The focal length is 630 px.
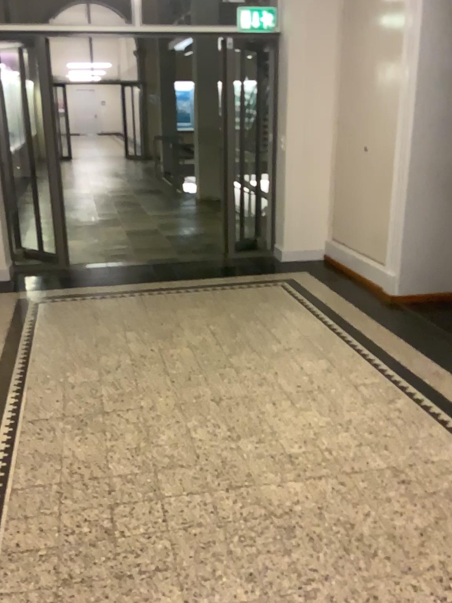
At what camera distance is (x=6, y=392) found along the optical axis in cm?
345

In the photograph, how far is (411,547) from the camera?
7.40 ft

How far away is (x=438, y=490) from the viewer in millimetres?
2589

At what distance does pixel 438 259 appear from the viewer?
4922 millimetres

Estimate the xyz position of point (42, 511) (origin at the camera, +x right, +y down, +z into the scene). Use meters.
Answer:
(-0.72, 0.82, 2.44)

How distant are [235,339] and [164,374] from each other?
2.35ft

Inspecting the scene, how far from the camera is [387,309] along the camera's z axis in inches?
186

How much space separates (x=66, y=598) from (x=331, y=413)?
1648mm

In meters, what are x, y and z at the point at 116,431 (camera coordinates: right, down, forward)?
(-0.53, 0.63, 3.04)

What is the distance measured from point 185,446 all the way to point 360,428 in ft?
2.83

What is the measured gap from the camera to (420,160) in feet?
15.3

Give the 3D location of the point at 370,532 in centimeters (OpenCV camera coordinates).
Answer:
(53, 85, 233)

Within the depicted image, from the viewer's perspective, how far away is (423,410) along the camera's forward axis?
10.6 feet

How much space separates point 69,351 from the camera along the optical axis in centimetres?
401

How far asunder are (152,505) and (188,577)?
426 millimetres

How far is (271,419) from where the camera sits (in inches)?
125
